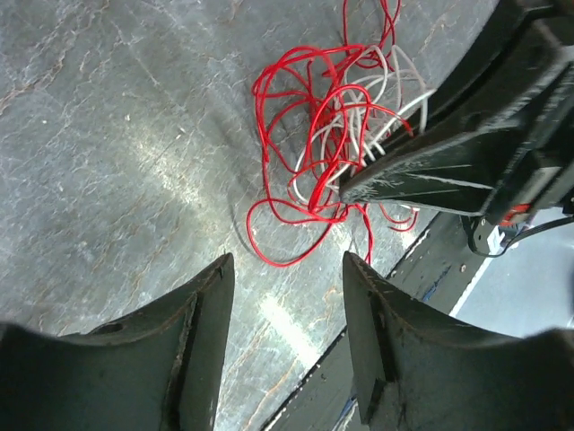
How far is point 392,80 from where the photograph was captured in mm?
277

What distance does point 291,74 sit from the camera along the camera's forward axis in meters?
0.22

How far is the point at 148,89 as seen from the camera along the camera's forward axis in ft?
0.57

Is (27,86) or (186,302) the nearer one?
(186,302)

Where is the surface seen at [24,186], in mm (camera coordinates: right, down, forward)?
(-115, -13, 149)

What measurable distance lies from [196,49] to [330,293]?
0.622 feet

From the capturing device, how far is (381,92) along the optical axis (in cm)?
25.9

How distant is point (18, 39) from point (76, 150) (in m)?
0.05

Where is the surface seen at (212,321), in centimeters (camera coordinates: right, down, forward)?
(-2.5, 3.3, 11.0)

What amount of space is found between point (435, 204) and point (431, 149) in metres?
0.04

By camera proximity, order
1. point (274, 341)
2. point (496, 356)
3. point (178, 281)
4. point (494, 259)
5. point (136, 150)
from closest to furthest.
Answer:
1. point (496, 356)
2. point (136, 150)
3. point (178, 281)
4. point (274, 341)
5. point (494, 259)

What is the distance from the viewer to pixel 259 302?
234mm

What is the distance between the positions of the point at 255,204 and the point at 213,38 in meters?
0.10

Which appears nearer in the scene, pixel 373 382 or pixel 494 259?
pixel 373 382

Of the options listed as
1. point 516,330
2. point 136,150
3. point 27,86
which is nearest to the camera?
point 27,86

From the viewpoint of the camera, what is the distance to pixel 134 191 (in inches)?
6.95

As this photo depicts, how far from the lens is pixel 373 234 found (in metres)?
0.29

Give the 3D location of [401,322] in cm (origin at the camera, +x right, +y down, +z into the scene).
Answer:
(2.4, 2.3, 7.7)

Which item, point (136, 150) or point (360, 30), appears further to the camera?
point (360, 30)

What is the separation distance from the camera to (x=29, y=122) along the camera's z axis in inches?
5.79

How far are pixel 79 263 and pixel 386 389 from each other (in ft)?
0.49

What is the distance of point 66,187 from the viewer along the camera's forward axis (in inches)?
6.24

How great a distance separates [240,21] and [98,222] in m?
0.13

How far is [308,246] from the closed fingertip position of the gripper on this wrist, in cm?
10.4

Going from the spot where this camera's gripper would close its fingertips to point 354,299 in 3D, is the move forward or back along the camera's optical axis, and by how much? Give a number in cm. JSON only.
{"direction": "back", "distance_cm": 2.4}

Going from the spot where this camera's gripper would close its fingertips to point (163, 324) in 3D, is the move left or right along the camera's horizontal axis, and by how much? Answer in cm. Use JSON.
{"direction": "left", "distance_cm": 2.6}

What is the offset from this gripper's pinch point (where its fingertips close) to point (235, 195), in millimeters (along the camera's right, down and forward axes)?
(-32, -32, 62)
